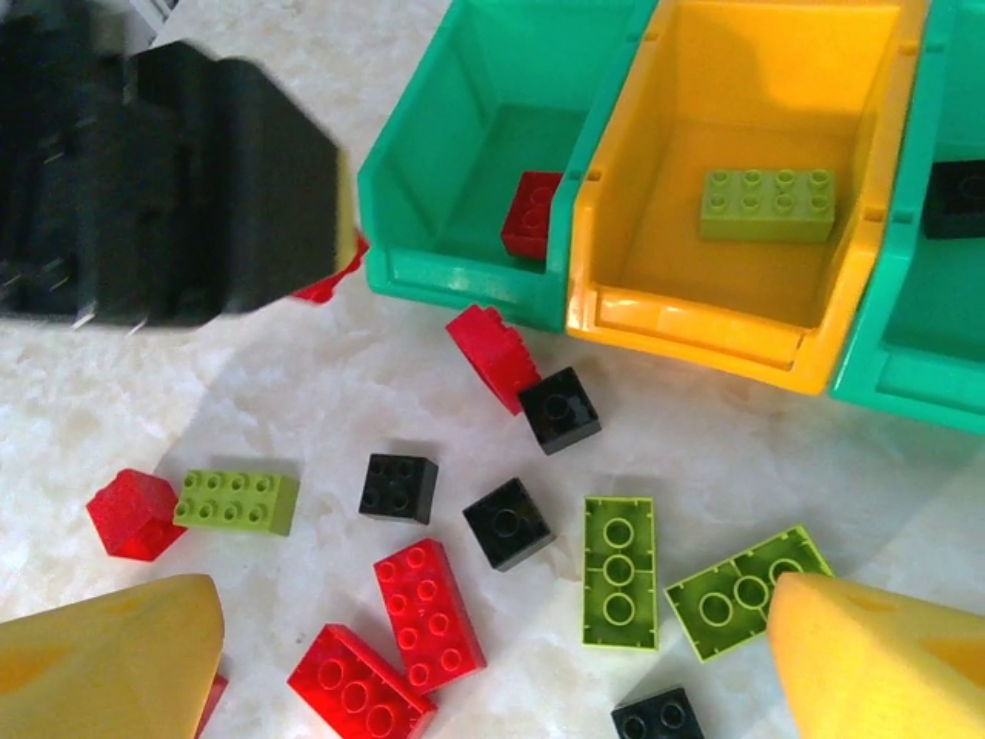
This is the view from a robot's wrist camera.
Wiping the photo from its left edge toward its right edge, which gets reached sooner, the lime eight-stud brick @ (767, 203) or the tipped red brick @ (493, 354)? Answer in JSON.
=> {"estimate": "the tipped red brick"}
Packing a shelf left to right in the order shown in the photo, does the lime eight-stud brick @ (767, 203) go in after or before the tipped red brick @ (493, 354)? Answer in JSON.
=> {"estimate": "after"}
